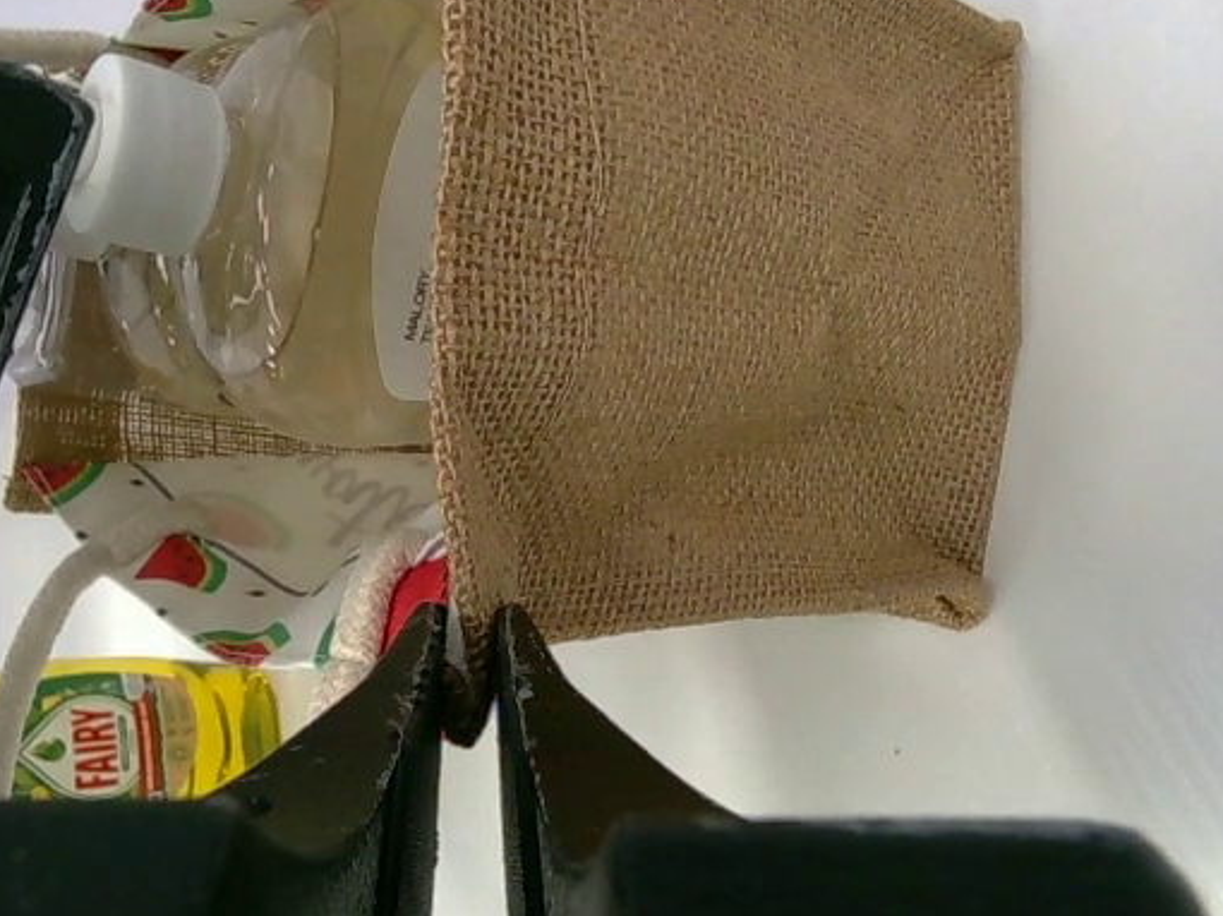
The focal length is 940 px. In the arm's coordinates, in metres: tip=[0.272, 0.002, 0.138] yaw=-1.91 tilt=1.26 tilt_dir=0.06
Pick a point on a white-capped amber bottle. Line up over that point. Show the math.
White-capped amber bottle: at (250, 205)
Going straight down, the gripper lands at: (874, 639)
Error right in the picture: about -0.045 m
Error up in the picture: about 0.083 m
Picture right, in the arm's axes = (cos(yaw), sin(yaw)) = (cos(-1.91), sin(-1.91)) = (-0.333, -0.943)
Picture up, in the arm's axes = (-sin(yaw), cos(yaw)) = (0.943, -0.333)
Move = error right * picture right + error up * picture up = -0.045 * (-0.333, -0.943) + 0.083 * (0.943, -0.333) = (0.093, 0.015) m
New position = tip + move = (0.272, 0.002) + (0.093, 0.015) = (0.365, 0.017) m
Distance to move = sqrt(0.093^2 + 0.015^2) = 0.094 m
Lined up already (within 0.02 m)? 0.094 >= 0.02, so no
